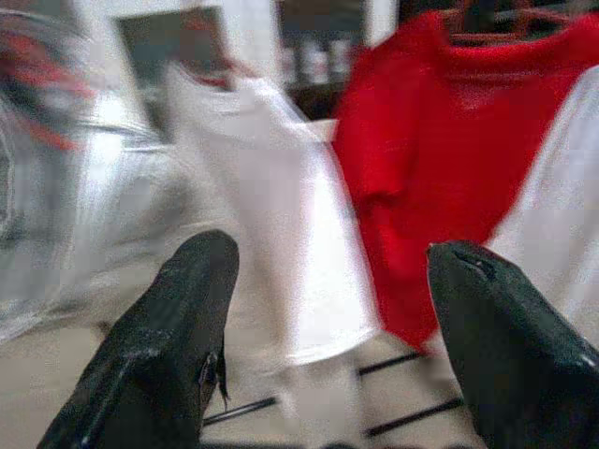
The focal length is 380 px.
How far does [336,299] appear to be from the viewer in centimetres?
37.0

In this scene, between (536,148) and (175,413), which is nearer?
(175,413)

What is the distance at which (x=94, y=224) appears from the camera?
304 millimetres

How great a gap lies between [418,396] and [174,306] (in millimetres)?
936

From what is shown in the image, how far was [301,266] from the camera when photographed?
1.145 ft

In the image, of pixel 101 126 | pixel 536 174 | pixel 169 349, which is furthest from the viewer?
pixel 536 174

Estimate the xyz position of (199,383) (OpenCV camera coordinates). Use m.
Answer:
(-0.020, 0.030, 0.073)

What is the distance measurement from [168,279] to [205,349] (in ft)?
0.052

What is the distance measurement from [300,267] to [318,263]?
17 mm

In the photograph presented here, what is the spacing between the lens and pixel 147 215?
0.340 m

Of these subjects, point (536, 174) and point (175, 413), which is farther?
point (536, 174)

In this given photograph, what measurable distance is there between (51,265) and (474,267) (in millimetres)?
314

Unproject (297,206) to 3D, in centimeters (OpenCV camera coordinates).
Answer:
(-0.6, -2.0, 34.7)

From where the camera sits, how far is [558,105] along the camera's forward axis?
433mm

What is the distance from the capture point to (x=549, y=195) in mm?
384

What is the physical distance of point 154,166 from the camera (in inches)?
12.01

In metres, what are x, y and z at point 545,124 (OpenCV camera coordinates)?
(0.288, -0.124, 0.447)

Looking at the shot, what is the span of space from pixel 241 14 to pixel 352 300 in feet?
2.486

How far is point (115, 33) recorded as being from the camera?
32.63 inches

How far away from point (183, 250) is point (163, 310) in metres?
0.023

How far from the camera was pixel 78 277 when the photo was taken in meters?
0.324

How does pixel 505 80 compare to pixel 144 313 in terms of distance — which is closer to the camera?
pixel 144 313

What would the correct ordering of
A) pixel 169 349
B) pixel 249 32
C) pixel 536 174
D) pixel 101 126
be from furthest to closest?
1. pixel 249 32
2. pixel 536 174
3. pixel 101 126
4. pixel 169 349
